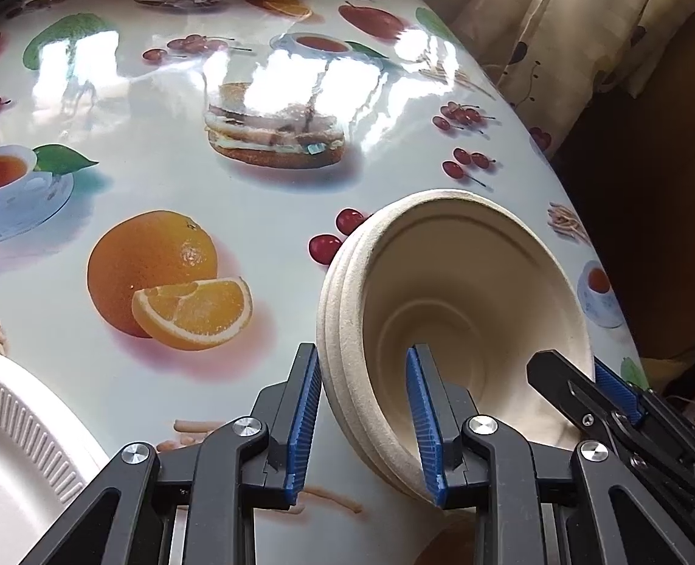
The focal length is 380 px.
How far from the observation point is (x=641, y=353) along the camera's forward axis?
766 mm

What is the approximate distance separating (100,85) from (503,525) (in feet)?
0.94

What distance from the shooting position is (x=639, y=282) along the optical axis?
0.75 metres

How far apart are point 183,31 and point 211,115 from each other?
0.11 m

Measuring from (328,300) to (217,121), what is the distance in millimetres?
157

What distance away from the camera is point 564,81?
44.3 cm

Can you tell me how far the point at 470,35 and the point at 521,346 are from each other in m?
0.70

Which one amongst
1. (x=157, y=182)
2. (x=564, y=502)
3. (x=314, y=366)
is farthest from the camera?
(x=157, y=182)

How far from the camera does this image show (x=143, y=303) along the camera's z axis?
149 millimetres

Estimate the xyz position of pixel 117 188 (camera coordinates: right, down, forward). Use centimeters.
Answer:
(-12.0, -4.6, 16.3)

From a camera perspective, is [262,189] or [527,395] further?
[262,189]

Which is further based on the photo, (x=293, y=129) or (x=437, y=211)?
(x=293, y=129)

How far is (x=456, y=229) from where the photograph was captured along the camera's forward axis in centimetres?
16.1

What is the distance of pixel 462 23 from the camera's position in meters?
0.60

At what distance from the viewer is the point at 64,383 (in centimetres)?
12.0

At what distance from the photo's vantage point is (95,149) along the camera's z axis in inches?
6.50

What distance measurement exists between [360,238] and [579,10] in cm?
55.8

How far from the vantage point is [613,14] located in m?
0.34

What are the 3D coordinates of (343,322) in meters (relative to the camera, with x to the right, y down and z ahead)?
(-0.001, 0.011, 0.108)

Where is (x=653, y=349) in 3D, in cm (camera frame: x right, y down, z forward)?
(80.9, 19.4, 73.6)

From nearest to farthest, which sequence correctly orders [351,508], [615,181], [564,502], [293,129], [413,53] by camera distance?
[564,502] < [351,508] < [293,129] < [413,53] < [615,181]

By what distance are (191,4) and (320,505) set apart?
15.44 inches

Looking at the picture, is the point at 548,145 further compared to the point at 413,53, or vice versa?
the point at 548,145
